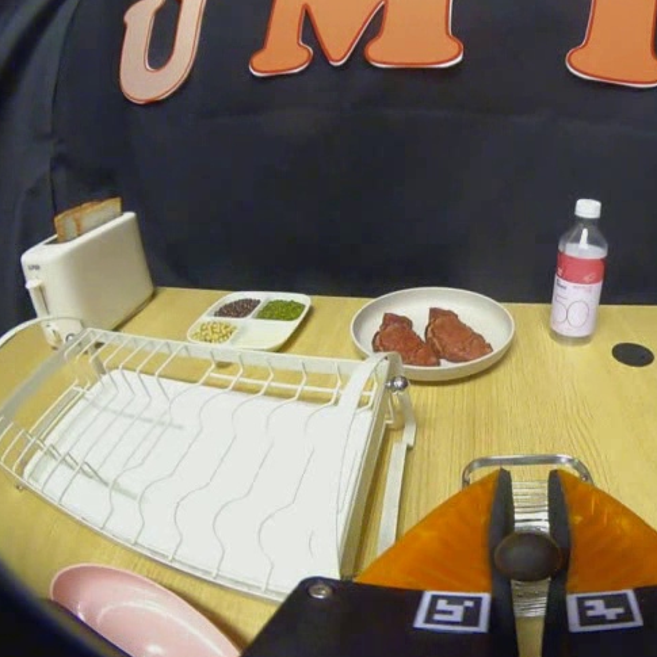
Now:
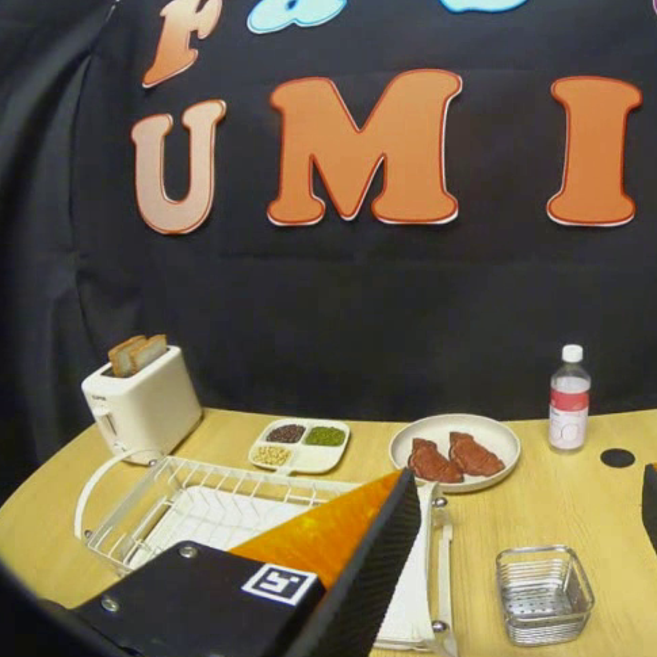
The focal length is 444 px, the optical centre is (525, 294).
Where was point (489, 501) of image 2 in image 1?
[469, 395]
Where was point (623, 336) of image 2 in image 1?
[646, 217]
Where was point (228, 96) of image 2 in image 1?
out of view
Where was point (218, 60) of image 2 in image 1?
out of view
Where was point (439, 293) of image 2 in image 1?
[433, 149]
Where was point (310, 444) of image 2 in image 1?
[261, 319]
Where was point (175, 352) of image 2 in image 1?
[127, 218]
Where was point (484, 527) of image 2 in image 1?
[458, 427]
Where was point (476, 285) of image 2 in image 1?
[476, 142]
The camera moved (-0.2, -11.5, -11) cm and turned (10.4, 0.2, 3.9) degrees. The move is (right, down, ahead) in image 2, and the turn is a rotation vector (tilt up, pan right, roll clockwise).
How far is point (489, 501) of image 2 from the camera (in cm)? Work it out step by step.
Same point in image 1: (469, 395)
Lens distortion: too large to triangulate
Depth by eye: about 51.5 cm
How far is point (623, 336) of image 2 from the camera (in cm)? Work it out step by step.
Same point in image 1: (646, 217)
Lens distortion: too large to triangulate
Depth by eye: about 80.1 cm
